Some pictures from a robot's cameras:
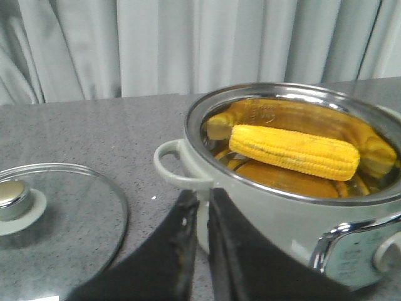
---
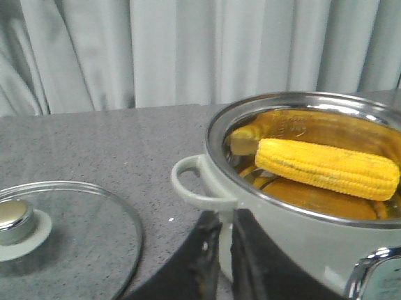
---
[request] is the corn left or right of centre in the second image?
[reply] right
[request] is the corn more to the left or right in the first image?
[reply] right
